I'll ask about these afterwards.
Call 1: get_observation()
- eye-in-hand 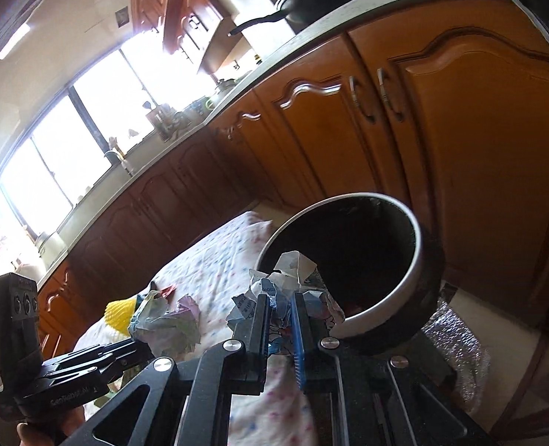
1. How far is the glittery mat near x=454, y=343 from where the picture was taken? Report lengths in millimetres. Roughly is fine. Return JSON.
{"result_mm": 273}
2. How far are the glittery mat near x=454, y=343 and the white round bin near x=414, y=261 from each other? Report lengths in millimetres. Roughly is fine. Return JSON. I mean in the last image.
{"result_mm": 292}
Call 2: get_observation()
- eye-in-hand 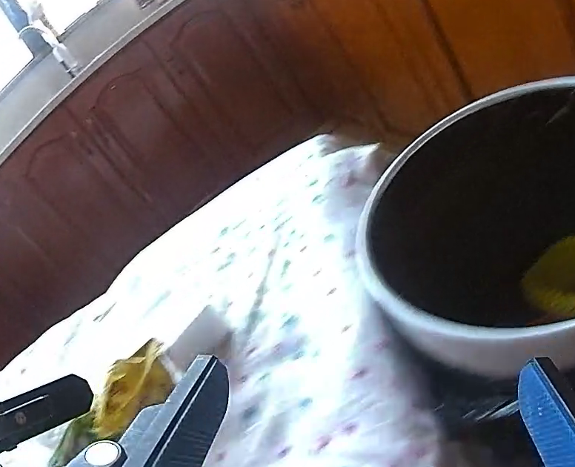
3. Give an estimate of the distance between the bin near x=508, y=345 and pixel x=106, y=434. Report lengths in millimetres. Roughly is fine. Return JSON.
{"result_mm": 245}
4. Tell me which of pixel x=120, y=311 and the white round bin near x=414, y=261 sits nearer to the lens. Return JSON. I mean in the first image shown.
{"result": "white round bin near x=414, y=261"}
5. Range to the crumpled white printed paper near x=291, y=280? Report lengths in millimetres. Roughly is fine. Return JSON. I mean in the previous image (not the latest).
{"result_mm": 140}
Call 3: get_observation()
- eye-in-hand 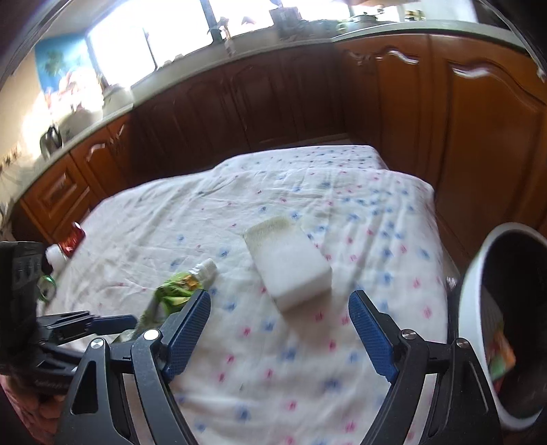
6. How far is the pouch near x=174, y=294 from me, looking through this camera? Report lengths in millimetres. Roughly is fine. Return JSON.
{"result_mm": 170}
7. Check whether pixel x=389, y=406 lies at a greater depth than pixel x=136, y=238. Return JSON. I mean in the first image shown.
{"result": false}
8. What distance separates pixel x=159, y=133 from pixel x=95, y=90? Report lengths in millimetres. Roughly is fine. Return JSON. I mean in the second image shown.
{"result_mm": 285}
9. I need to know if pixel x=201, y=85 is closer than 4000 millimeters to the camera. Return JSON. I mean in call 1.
{"result": true}
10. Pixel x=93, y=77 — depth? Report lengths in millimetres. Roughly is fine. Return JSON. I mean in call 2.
{"result_mm": 1398}
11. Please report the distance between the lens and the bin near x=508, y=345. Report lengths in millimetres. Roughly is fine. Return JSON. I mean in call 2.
{"result_mm": 153}
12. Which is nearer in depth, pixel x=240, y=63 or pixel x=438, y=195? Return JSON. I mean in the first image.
{"result": "pixel x=438, y=195"}
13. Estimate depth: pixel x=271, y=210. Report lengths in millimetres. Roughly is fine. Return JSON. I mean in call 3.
{"result_mm": 250}
